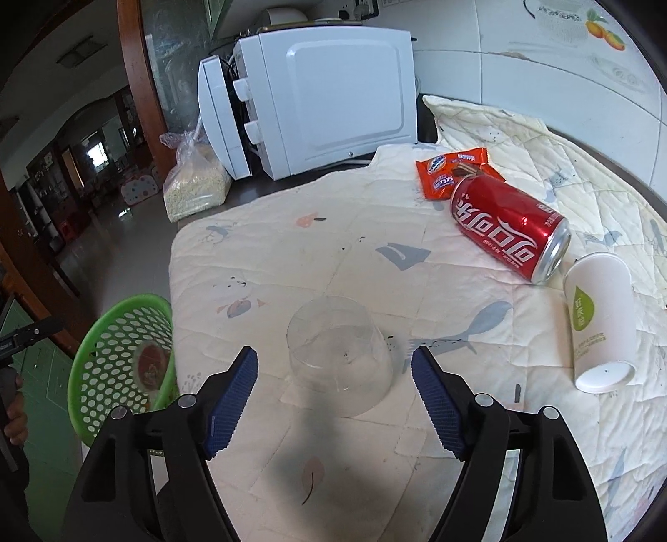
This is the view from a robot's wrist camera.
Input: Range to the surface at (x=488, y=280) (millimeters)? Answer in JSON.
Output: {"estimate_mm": 189}
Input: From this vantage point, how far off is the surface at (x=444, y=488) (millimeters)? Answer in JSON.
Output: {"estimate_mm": 94}
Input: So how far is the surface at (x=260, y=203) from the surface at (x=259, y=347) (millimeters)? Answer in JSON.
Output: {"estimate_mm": 226}
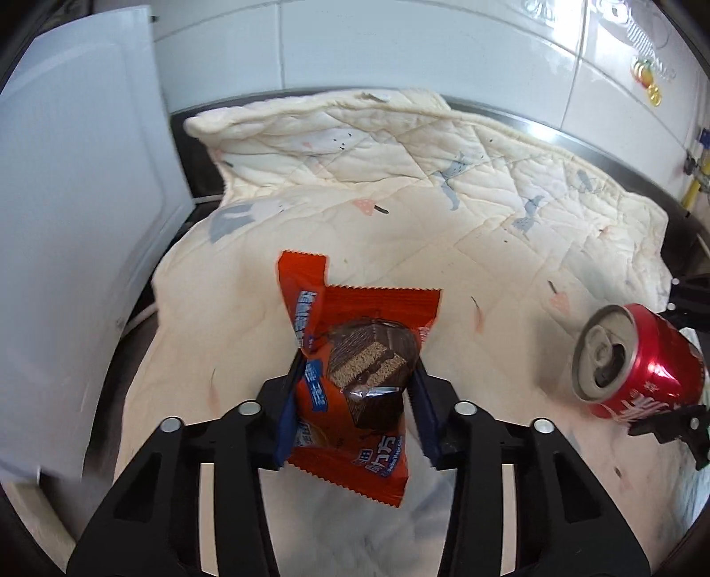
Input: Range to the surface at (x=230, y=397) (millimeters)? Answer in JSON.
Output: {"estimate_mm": 144}
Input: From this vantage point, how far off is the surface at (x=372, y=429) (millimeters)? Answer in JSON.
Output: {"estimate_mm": 95}
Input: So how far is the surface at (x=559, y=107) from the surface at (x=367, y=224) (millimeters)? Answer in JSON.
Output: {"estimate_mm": 281}
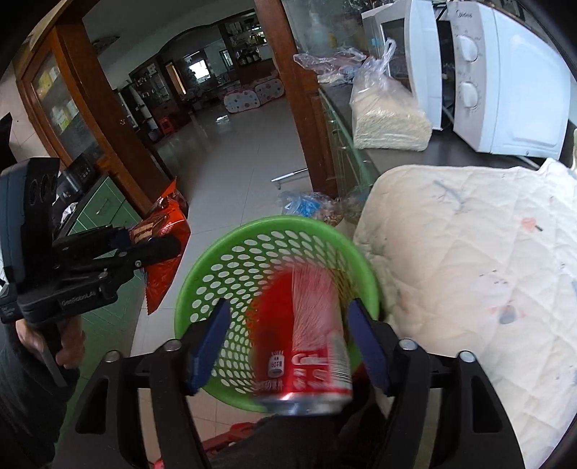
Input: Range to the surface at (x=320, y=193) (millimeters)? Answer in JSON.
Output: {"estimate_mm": 1284}
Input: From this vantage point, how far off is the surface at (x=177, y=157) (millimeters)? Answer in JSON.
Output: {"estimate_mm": 2760}
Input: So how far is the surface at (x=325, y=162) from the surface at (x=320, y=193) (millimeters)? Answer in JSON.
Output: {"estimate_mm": 211}
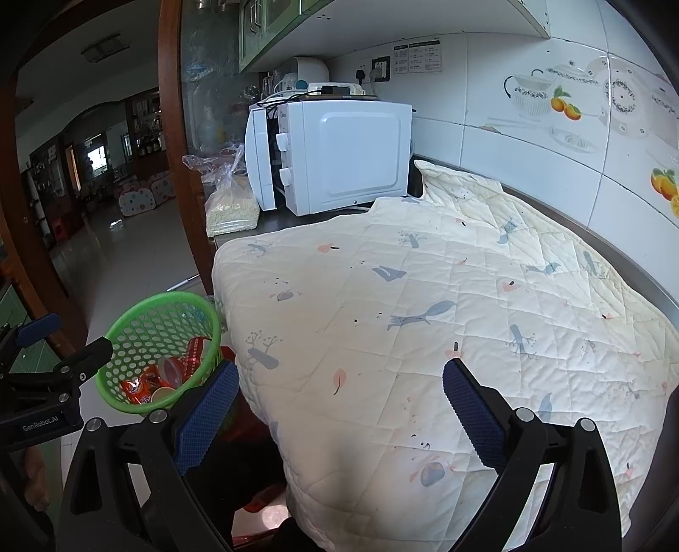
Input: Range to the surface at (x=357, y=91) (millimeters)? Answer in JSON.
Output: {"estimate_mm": 511}
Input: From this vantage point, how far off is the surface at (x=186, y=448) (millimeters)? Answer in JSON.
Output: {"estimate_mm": 61}
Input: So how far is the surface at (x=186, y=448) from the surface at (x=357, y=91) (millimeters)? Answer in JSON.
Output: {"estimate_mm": 710}
